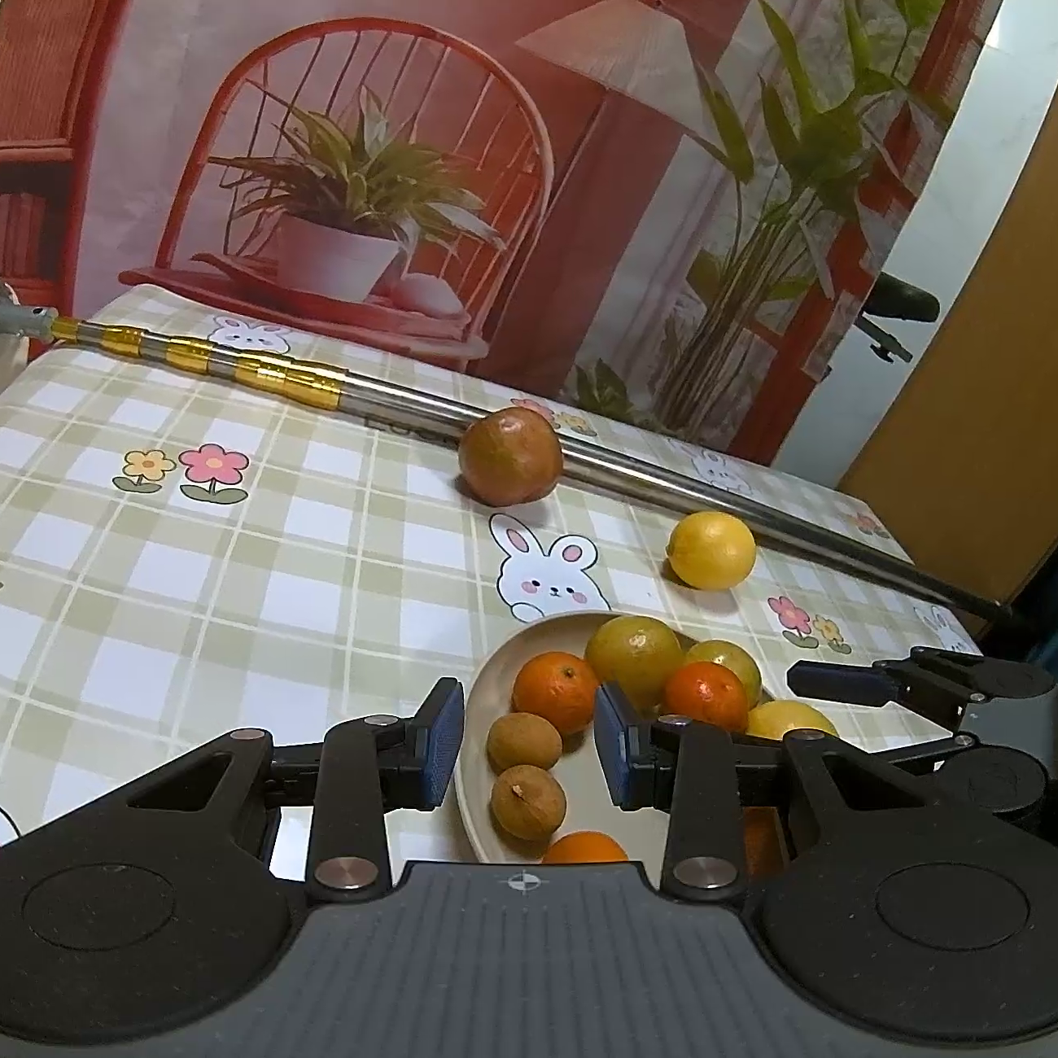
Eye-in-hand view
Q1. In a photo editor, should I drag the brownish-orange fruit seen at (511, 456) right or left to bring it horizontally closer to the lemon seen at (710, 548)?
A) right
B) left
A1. A

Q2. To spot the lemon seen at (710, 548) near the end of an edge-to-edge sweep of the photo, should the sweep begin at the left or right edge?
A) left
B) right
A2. A

